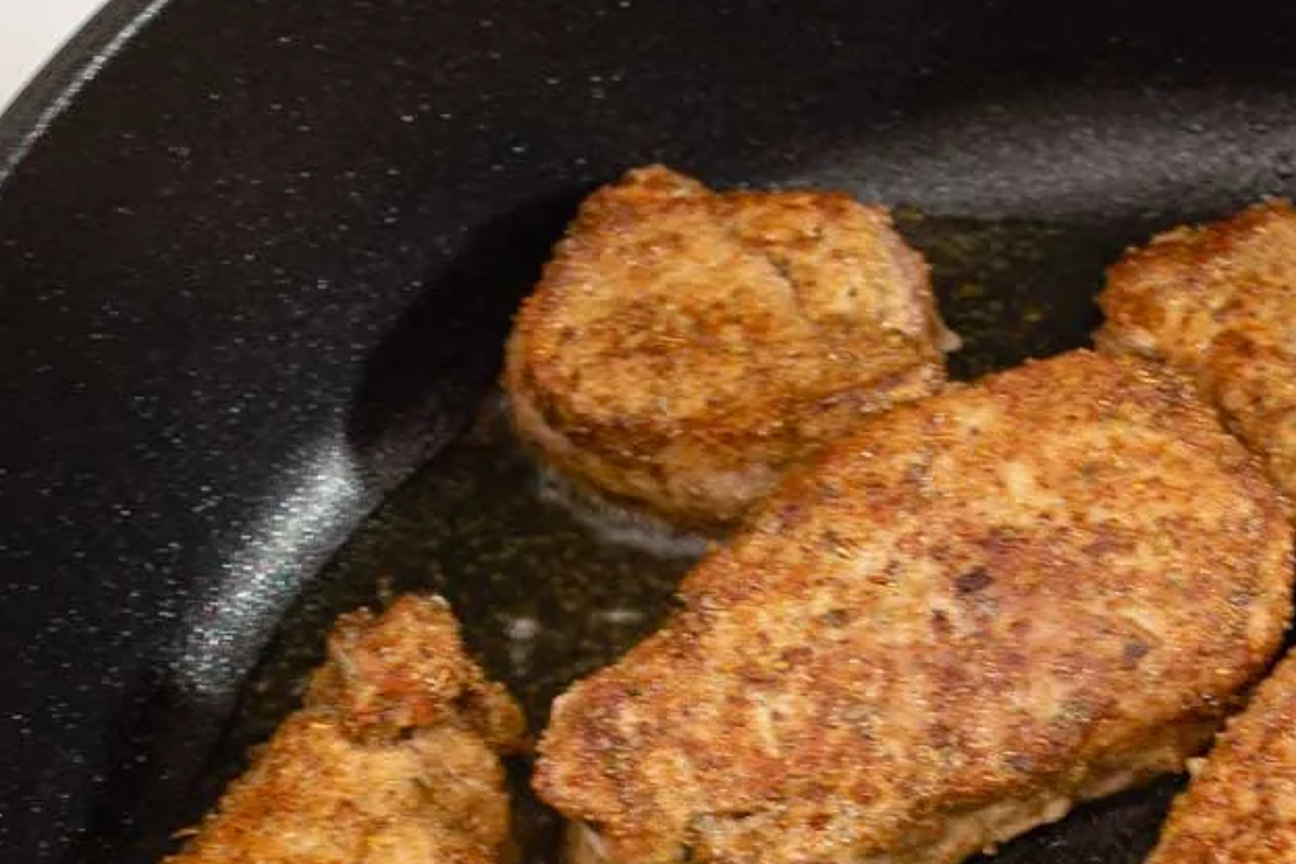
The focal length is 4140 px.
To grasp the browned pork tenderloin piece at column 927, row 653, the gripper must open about 2 inches.
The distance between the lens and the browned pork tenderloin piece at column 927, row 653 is 21 inches.
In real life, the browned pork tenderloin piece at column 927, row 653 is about 4 inches long.
